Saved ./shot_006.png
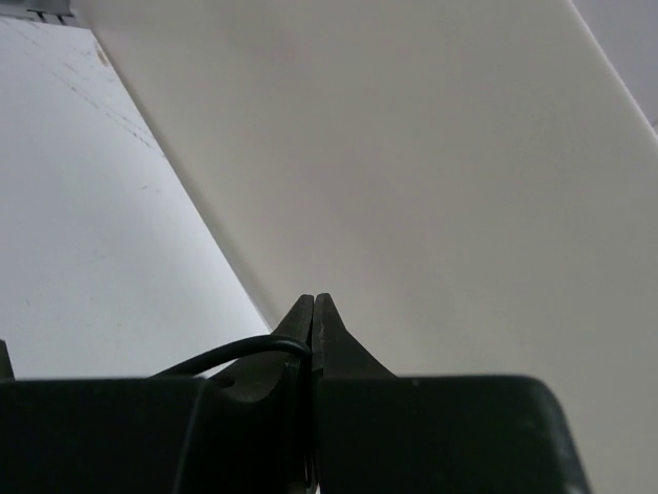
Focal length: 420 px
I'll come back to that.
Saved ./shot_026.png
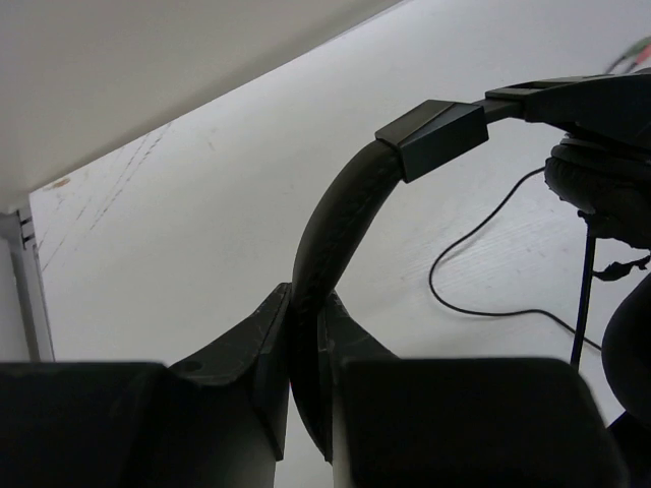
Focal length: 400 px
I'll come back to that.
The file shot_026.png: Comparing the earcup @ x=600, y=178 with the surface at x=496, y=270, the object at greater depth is the surface at x=496, y=270.
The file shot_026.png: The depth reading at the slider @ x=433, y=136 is 4 inches.
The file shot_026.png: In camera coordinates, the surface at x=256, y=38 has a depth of 20 inches.
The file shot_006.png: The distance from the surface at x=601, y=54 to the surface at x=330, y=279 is 16 inches.
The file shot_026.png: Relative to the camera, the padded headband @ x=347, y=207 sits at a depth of 4 inches.
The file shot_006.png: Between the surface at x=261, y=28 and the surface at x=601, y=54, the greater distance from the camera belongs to the surface at x=261, y=28.
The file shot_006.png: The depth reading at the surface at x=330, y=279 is 23 inches.
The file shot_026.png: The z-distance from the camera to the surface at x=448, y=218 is 18 inches.
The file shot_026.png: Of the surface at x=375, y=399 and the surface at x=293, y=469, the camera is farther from the surface at x=293, y=469.
